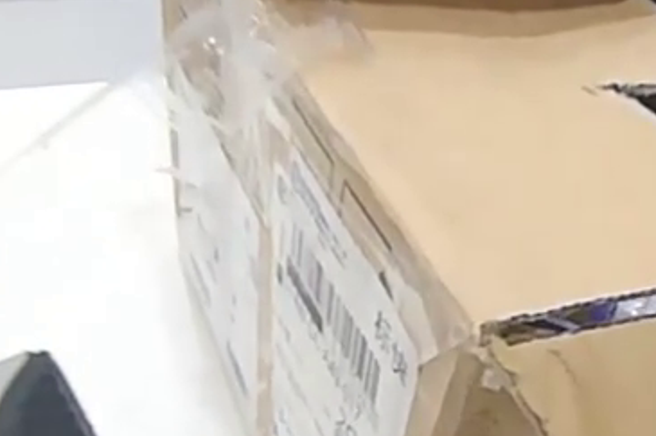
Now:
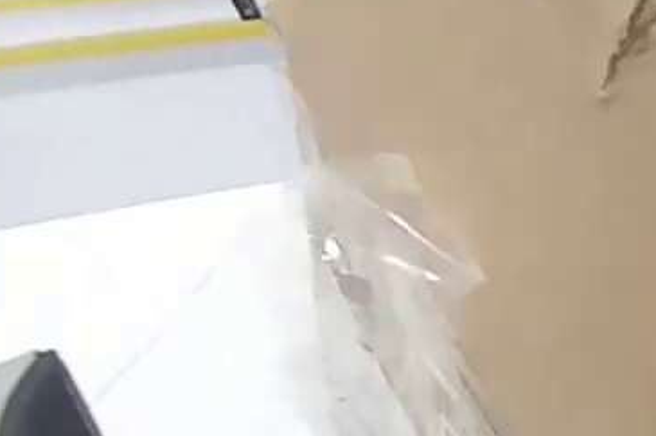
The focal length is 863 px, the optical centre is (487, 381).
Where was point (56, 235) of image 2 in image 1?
out of view
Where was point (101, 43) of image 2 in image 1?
out of view
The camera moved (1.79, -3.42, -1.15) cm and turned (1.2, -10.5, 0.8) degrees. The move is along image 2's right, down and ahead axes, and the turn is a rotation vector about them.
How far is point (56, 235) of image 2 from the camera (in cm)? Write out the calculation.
Same point in image 1: out of view, so can't triangulate
Depth ≈ 46.3 cm
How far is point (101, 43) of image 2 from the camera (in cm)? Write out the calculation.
Same point in image 1: out of view, so can't triangulate
Depth ≈ 188.1 cm
